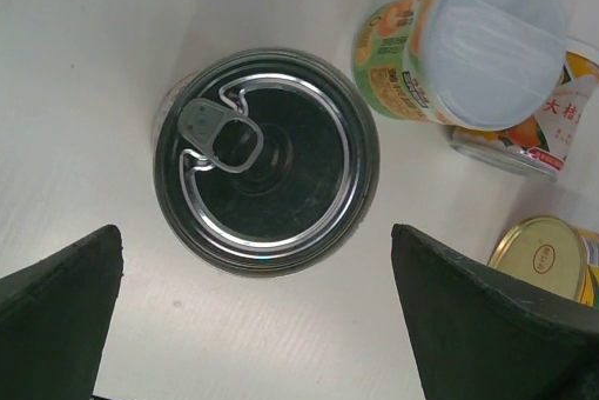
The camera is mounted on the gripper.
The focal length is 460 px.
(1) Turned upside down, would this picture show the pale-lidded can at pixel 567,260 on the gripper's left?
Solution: yes
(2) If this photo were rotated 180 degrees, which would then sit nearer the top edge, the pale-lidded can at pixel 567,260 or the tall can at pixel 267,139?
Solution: the pale-lidded can
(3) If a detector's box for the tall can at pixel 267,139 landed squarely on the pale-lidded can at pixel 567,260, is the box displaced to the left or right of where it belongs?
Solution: right
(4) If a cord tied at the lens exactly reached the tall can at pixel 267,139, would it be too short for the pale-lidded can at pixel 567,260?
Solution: yes
